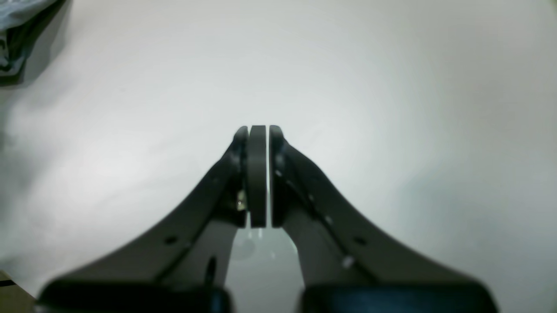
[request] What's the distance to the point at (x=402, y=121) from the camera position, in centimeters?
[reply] 20.2 centimeters
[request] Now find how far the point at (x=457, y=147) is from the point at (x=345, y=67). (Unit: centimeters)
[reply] 11.4 centimeters
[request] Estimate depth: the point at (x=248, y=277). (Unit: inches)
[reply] 7.7 inches
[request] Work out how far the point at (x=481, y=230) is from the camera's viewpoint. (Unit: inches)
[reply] 7.4 inches
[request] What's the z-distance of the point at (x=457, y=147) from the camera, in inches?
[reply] 7.7 inches
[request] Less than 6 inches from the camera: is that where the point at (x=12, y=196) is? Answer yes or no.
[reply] No
